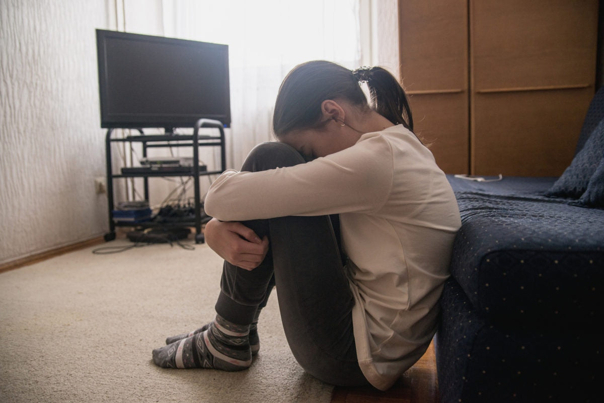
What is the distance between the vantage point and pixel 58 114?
7.69 feet

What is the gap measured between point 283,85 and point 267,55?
2.37m

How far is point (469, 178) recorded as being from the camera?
6.81 feet

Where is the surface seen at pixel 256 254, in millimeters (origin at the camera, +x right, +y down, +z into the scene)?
(-84, 98, 823)

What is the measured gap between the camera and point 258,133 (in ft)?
10.4

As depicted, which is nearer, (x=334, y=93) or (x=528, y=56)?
(x=334, y=93)

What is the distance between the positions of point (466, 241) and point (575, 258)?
0.16 metres

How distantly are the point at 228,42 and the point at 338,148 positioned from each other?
256 cm

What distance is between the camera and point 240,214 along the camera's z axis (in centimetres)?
79

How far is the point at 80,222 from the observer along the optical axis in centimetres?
254

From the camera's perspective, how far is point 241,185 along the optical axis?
77cm

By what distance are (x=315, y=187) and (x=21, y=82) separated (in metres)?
2.00

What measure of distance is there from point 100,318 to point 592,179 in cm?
141

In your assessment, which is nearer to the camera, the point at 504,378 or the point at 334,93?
the point at 504,378

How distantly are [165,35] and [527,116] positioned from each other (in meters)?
2.48

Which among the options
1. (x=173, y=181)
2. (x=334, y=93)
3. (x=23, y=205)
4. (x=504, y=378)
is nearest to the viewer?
(x=504, y=378)

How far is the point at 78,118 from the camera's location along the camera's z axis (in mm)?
2512

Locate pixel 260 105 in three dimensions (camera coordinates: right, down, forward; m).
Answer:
(-0.29, -0.67, 3.13)

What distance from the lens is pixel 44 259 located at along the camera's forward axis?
2.18 meters

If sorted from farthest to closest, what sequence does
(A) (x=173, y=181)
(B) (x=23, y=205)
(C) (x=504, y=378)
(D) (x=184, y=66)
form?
1. (A) (x=173, y=181)
2. (D) (x=184, y=66)
3. (B) (x=23, y=205)
4. (C) (x=504, y=378)

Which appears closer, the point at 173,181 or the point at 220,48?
the point at 220,48

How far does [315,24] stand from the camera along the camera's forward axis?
3008mm

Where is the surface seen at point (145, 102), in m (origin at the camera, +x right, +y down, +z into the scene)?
(-0.89, -0.56, 2.52)
